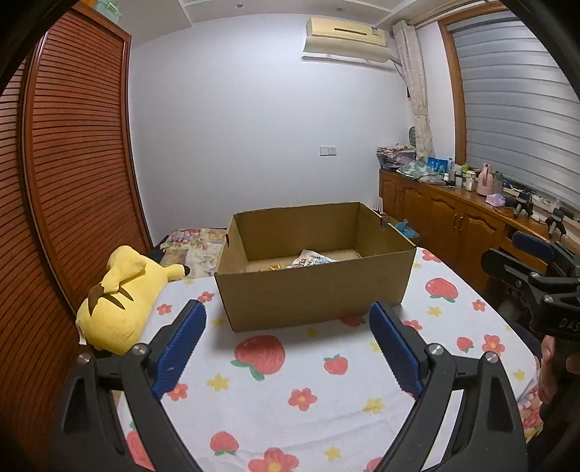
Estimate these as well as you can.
### need distance pixel <360, 185> to the strawberry-print sheet at <290, 367>
roughly 222 centimeters

### Need to know if the wooden counter at <468, 214> is further from the camera than the yellow plush toy at <120, 301>. Write 1 for yes and 0 for no.
1

### When you look at this photo, can you tell me which of the two, pixel <237, 90> or the strawberry-print sheet at <290, 367>, is positioned farther away from the camera that took it?
pixel <237, 90>

### Depth to the cardboard box at <315, 291>, please.
roughly 31 centimeters

### For this photo, is pixel <215, 143> or pixel <97, 260> closer to the camera?
pixel <97, 260>

